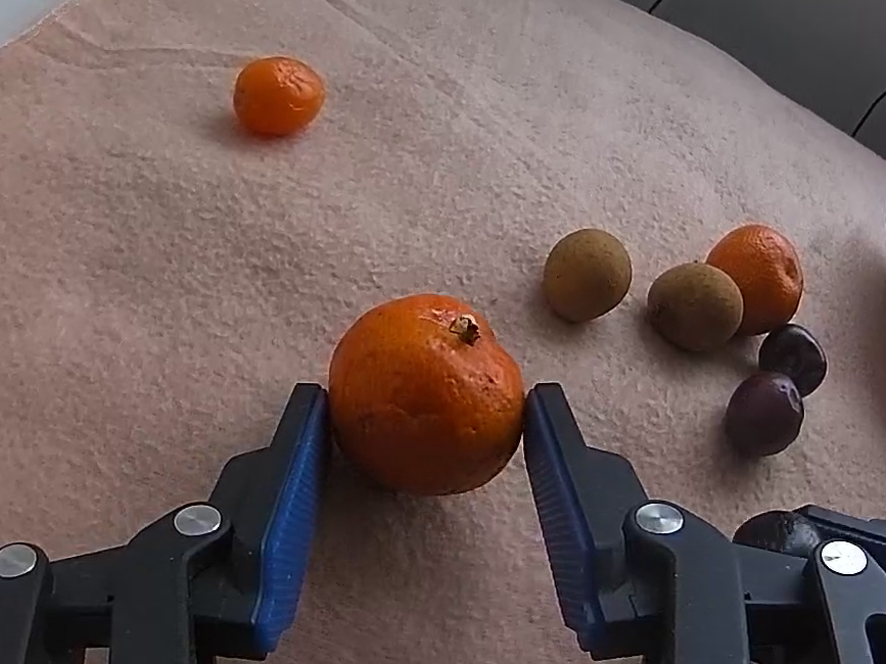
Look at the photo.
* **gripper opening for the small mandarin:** 0.03 metres
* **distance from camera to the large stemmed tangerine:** 0.11 metres
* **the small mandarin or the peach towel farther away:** The small mandarin
